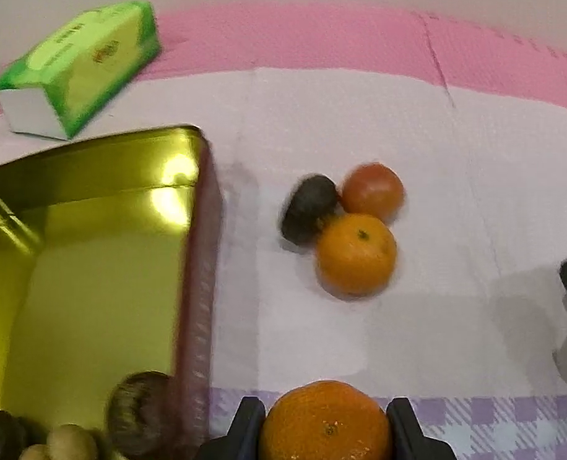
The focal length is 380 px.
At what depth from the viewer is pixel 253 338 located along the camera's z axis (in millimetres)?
173

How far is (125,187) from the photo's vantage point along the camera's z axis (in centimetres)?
22.2

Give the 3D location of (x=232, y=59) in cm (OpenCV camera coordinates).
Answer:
(-4.8, -15.3, 31.4)

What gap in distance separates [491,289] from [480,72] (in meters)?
0.23

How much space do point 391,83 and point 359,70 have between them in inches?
1.13

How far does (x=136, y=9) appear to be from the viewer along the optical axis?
0.925 feet

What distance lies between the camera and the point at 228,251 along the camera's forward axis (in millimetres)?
201

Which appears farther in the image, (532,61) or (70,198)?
(532,61)

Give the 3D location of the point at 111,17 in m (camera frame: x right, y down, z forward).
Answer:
(-0.151, -0.192, 0.271)

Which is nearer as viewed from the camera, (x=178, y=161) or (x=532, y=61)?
(x=178, y=161)

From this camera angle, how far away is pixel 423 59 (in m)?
0.31

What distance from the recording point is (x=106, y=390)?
160 millimetres

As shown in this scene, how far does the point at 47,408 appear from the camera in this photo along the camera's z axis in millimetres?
155

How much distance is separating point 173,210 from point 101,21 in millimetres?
206

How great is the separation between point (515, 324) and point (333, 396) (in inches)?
4.99

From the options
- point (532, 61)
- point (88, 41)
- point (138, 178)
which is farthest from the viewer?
point (532, 61)

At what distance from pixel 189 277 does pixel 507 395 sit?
154 mm

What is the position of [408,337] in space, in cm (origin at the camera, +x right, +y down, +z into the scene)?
(5.9, 5.0, 16.8)

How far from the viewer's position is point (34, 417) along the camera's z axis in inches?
5.99

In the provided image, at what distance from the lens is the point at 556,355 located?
0.510ft

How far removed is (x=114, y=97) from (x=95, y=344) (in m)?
0.22

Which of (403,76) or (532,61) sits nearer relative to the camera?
(403,76)

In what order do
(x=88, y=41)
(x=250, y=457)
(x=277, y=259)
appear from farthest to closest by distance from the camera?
(x=88, y=41) > (x=277, y=259) > (x=250, y=457)
